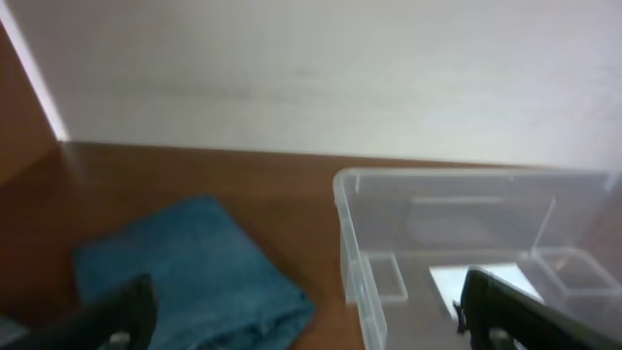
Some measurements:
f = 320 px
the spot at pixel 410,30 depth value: 53.2 centimeters
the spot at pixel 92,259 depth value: 34.5 centimeters
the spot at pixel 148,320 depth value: 9.1 centimeters
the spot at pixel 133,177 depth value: 57.5 centimeters
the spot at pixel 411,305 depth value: 37.4 centimeters
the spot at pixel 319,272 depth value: 41.4 centimeters
